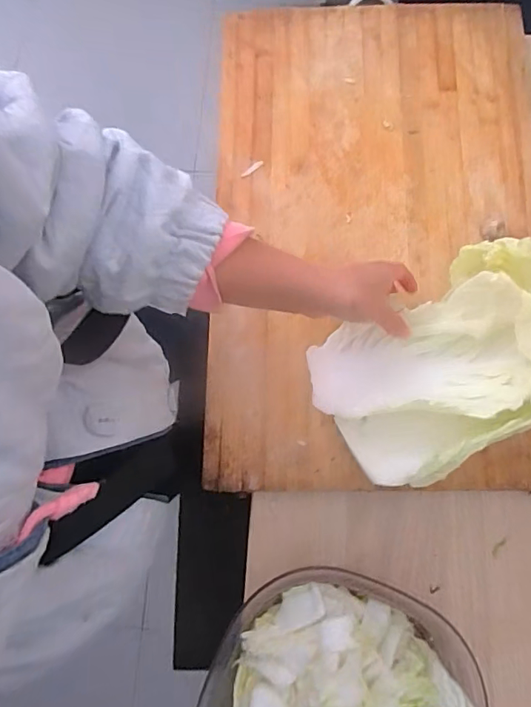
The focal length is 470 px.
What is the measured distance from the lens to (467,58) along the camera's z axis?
500mm

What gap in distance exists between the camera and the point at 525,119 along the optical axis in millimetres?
491

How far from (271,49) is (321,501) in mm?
524

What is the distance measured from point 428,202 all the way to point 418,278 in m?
0.090

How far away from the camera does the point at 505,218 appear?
0.466 metres

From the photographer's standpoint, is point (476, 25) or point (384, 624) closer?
point (384, 624)

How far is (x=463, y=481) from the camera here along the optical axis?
450 millimetres

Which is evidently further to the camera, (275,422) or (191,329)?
(191,329)

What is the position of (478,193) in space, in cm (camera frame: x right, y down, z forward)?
(23.5, -17.7, 47.7)

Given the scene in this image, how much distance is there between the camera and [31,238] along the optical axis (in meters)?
0.253

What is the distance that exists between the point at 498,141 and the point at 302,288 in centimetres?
32.4

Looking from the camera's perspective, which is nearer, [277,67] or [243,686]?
[243,686]

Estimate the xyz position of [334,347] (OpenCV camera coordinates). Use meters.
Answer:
(0.073, -0.008, 0.476)

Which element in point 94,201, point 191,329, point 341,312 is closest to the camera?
point 94,201

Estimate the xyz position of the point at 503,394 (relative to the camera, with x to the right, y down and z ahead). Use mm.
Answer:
(210, 35, 394)

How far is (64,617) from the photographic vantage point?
38.9 centimetres

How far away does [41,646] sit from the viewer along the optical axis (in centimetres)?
37.9

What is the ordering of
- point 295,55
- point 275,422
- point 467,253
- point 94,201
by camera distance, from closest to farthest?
1. point 94,201
2. point 467,253
3. point 275,422
4. point 295,55

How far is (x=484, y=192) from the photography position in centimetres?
47.6

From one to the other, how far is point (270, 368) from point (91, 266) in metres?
0.232

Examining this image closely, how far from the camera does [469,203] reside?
47.9 cm

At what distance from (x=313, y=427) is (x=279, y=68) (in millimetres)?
424

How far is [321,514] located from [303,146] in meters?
0.399
